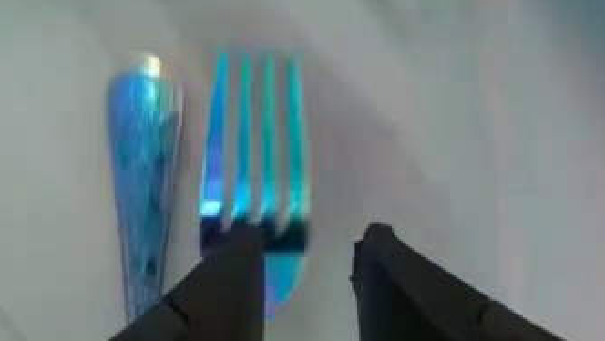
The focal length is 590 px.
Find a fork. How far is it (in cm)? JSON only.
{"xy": [256, 168], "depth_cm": 14.8}
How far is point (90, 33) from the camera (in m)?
0.158
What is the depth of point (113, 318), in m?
0.151
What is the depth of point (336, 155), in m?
0.157
